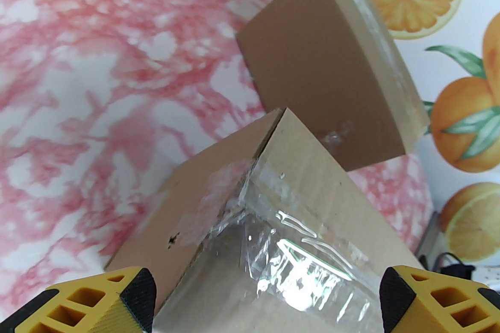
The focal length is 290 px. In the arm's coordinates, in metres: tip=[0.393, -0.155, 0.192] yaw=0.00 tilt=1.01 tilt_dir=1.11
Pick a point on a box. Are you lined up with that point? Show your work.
Box: at (291, 201)
Where the gripper would land if lowered straight down: (216, 272)
Error right in the picture ~ 0.040 m
Error up in the picture ~ 0.035 m
Picture right, in the arm's axes = (cos(yaw), sin(yaw)) = (cos(0.00), sin(0.00)) = (1.000, 0.000)
Picture up, in the arm's axes = (-sin(yaw), cos(yaw)) = (0.000, 1.000)
Move = error right * picture right + error up * picture up = 0.040 * (1.000, 0.000) + 0.035 * (0.000, 1.000) = (0.040, 0.035) m
Target = tip + move = (0.393, -0.155) + (0.040, 0.035) = (0.433, -0.120) m
Length of the move = sqrt(0.040**2 + 0.035**2) = 0.053 m
Lined up (within 0.02 m)? 0.053 >= 0.02, so no
